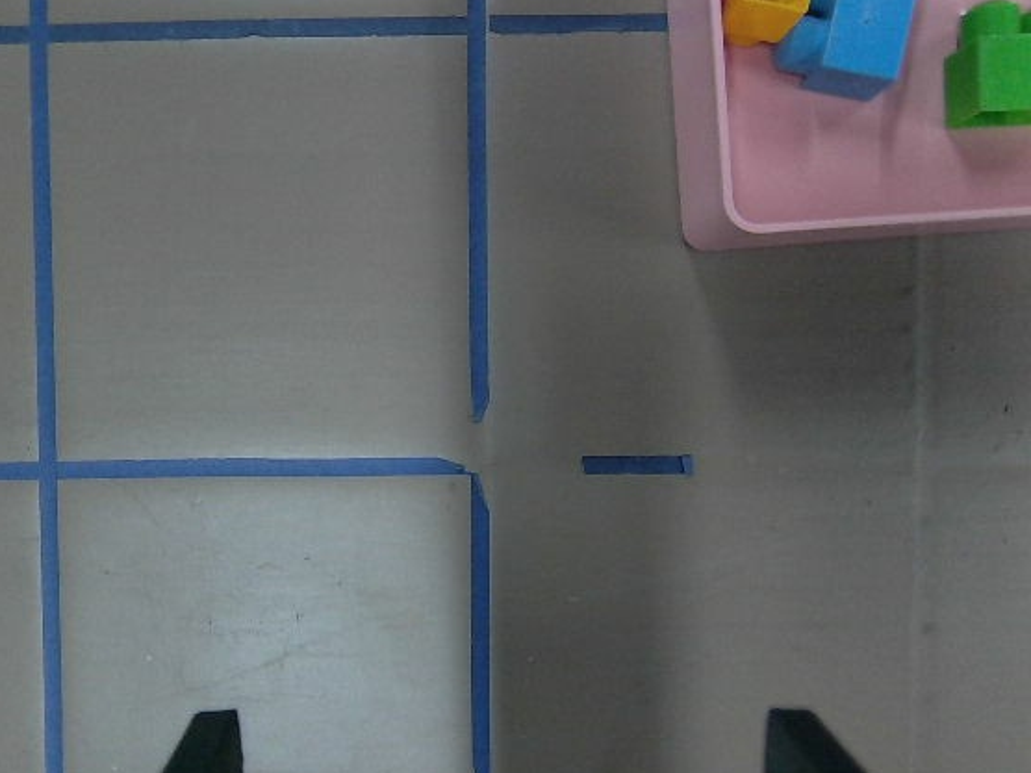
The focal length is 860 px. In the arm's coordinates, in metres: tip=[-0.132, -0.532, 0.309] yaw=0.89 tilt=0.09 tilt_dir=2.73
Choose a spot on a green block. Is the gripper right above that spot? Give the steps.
Green block: at (987, 73)
Where the gripper would land: (479, 505)
Gap right in the picture ≈ 0.258 m
Gap up in the picture ≈ 0.220 m
Picture right, in the arm's axes = (cos(yaw), sin(yaw)) = (cos(0.89), sin(0.89)) = (0.629, 0.777)
Picture up, in the arm's axes = (-sin(yaw), cos(yaw)) = (-0.777, 0.629)
Move = gap right × picture right + gap up × picture up = 0.258 × (0.629, 0.777) + 0.220 × (-0.777, 0.629) = (-0.009, 0.339) m
New position = tip + move = (-0.132, -0.532) + (-0.009, 0.339) = (-0.141, -0.193) m
Distance to move = √((-0.009)² + 0.339²) = 0.339 m
Lined up (within 0.02 m)? 0.339 ≥ 0.02, so no
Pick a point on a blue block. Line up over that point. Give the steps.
Blue block: at (848, 49)
Where the gripper would land: (479, 505)
Gap right in the picture ≈ 0.188 m
Gap up in the picture ≈ 0.232 m
Picture right, in the arm's axes = (cos(yaw), sin(yaw)) = (cos(0.89), sin(0.89)) = (0.629, 0.777)
Picture up, in the arm's axes = (-sin(yaw), cos(yaw)) = (-0.777, 0.629)
Move = gap right × picture right + gap up × picture up = 0.188 × (0.629, 0.777) + 0.232 × (-0.777, 0.629) = (-0.062, 0.292) m
New position = tip + move = (-0.132, -0.532) + (-0.062, 0.292) = (-0.194, -0.240) m
Distance to move = √((-0.062)² + 0.292²) = 0.299 m
Lined up before moving (within 0.02 m)? 0.299 ≥ 0.02, so no
